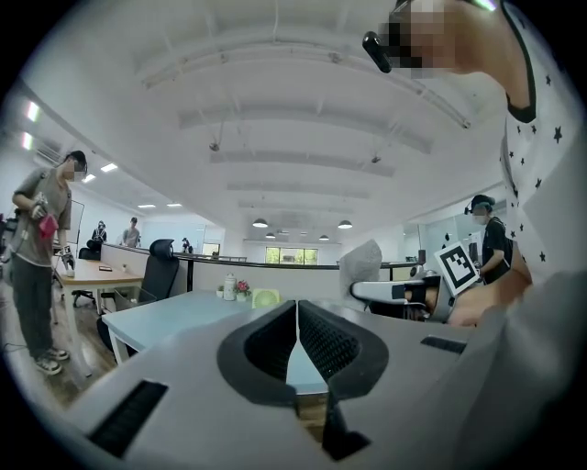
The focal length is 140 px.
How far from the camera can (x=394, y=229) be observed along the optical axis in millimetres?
3997

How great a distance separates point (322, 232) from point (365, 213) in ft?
7.672

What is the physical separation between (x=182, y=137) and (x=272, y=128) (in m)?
1.996

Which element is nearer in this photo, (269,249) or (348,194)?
(348,194)

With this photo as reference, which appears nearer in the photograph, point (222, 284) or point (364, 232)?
point (222, 284)

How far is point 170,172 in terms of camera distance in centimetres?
207.9

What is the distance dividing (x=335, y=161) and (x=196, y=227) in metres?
5.729

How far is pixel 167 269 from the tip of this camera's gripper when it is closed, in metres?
1.289

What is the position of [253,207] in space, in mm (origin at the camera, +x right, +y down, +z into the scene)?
(-1697, -1116, 5696)

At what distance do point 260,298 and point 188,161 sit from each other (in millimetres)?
3545

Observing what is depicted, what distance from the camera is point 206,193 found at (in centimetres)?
351.8

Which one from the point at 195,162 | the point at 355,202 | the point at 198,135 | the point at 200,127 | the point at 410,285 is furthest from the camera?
the point at 355,202

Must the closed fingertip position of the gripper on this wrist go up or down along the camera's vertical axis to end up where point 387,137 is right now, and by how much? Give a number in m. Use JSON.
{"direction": "up", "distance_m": 1.998}

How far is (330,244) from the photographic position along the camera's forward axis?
6.907 metres

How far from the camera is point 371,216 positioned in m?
5.265

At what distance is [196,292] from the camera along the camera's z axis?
2.953 feet

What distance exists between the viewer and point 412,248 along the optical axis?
13.194 feet

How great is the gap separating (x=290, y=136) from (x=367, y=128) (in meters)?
1.612

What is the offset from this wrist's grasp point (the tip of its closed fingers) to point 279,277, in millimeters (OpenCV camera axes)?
(-121, 296, 947)

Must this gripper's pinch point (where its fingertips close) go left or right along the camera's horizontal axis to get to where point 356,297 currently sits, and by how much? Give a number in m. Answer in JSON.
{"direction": "right", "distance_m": 0.090}

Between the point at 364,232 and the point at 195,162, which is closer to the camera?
the point at 195,162

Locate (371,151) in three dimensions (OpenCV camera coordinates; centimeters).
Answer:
(193.0, -203.4, 286.4)

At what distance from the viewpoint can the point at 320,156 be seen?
10.951ft

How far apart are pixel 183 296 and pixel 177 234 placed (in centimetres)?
596.6

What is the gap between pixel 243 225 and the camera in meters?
6.823

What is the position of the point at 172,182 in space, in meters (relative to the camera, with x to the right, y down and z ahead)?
(-2.470, -1.046, 2.213)

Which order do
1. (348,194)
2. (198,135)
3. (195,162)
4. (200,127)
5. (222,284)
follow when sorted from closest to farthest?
1. (222,284)
2. (200,127)
3. (198,135)
4. (195,162)
5. (348,194)
